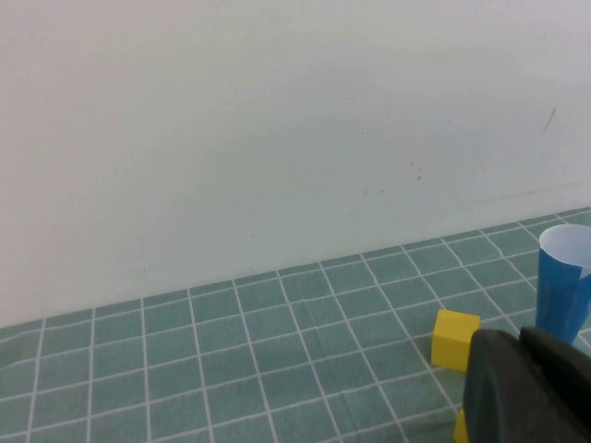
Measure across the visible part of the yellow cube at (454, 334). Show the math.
Physical size ≈ 5.2 cm
Edges: (446, 366), (460, 313)
Size in the image = √((460 − 446)² + (366 − 313)²) = 55 px
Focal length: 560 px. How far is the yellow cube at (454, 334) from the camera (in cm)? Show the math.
Depth = focal length × physical size ÷ size in the image = 560 × 5.2 ÷ 55 = 52.9 cm
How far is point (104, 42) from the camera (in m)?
0.50
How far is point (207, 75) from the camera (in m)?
0.54
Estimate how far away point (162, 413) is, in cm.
51.2
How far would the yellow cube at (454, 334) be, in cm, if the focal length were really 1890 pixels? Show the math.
Depth = focal length × physical size ÷ size in the image = 1890 × 5.2 ÷ 55 = 178.7 cm
